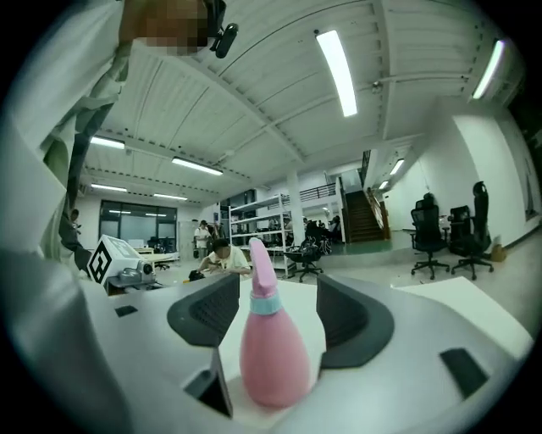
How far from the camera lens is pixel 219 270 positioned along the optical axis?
1598mm

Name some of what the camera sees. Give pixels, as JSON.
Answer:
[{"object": "bottle", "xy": [273, 351]}, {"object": "teal collar", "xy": [264, 304]}]

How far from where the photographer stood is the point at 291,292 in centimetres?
71.1

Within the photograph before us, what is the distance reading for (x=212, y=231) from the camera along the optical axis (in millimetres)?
4542

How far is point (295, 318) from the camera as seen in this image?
17.74 inches

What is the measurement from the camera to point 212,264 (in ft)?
5.305

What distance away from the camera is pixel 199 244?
4.037 meters
